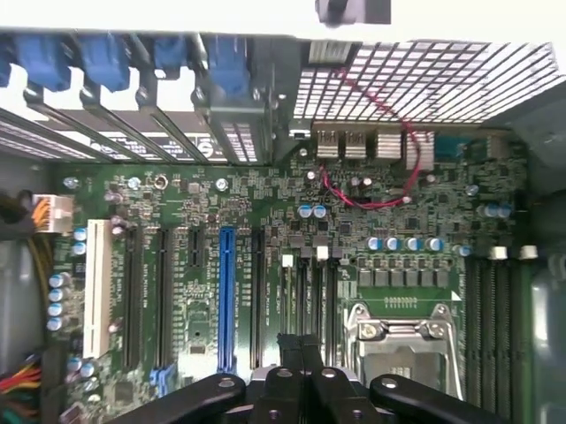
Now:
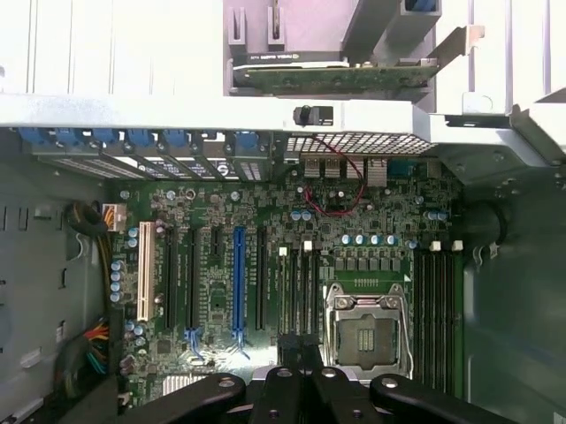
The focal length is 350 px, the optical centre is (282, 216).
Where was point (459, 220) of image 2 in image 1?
[525, 217]
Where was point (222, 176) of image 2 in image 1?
[204, 157]
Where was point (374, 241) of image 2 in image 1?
[412, 246]
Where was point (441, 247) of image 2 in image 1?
[507, 255]
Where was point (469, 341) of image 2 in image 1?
[543, 384]
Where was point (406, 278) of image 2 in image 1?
[454, 296]
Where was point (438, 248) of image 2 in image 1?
[502, 256]
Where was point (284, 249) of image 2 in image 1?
[289, 257]
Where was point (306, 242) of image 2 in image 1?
[320, 247]
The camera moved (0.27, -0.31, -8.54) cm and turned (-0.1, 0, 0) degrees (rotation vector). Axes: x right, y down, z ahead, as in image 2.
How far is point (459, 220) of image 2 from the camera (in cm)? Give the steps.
Match in image 1: (525, 217)
Lens distortion: small
Without the rotation = (525, 217) rotated by (0.1, 0, 0) degrees = (525, 216)
Parallax in x = 525 - 459 = 66 px
Pixels from centre = 525 - 282 = 243 px
Depth = (focal length * move right - pixels from centre * move ahead) / parallax = (350 * 0.27 - 243 * (-8.54)) / 66 = (94.5 - (-2075.22)) / 66 = 2169.72 / 66 = 32.9 cm
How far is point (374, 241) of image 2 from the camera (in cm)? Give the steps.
Match in image 1: (412, 246)
Lens distortion: small
Without the rotation = (412, 246) rotated by (0.1, 0, 0) degrees = (412, 245)
Parallax in x = 412 - 374 = 38 px
Pixels from centre = 412 - 282 = 130 px
Depth = (focal length * move right - pixels from centre * move ahead) / parallax = (350 * 0.27 - 130 * (-8.54)) / 38 = (94.5 - (-1110.2)) / 38 = 1204.7 / 38 = 31.7 cm
